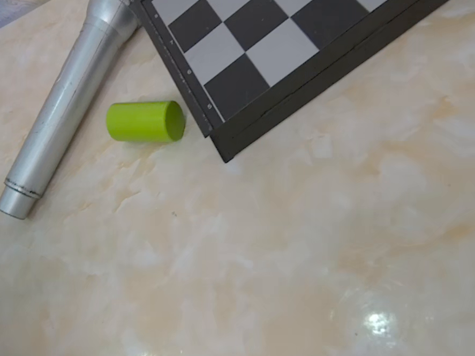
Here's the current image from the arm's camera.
Comparing the silver microphone located at <109, 26> and the green cylinder located at <137, 122>, the smaller distance from the camera belongs to the green cylinder.
distance from the green cylinder located at <137, 122> to the silver microphone located at <109, 26> is roughly 10.7 centimeters
The estimate for the length of the green cylinder located at <137, 122> is 6.3 centimeters.
